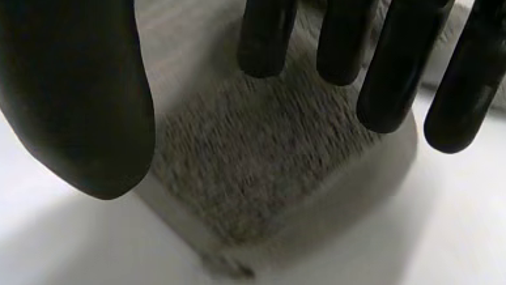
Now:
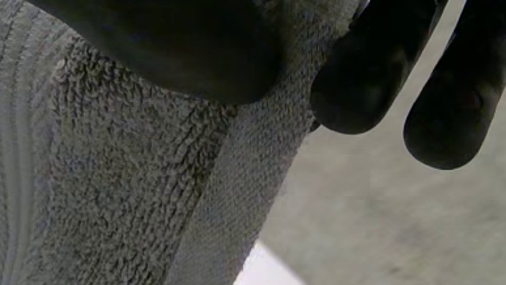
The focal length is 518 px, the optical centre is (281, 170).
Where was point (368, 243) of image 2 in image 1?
out of view
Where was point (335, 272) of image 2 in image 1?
out of view
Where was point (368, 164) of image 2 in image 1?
out of view
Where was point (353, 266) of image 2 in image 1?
out of view
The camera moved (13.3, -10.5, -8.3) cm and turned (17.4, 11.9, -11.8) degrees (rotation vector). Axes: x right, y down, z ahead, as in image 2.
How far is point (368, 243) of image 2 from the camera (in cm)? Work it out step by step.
Same point in image 1: out of view, so can't triangulate
Depth ≈ 72.1 cm
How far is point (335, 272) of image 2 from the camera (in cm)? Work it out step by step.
Same point in image 1: out of view, so can't triangulate
Depth ≈ 73.9 cm
